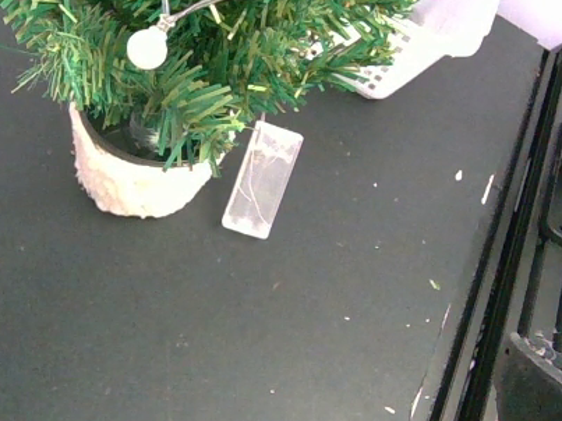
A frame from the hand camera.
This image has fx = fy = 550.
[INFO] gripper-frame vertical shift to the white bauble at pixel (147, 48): up: 2.6cm
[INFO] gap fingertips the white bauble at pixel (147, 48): 14.8cm
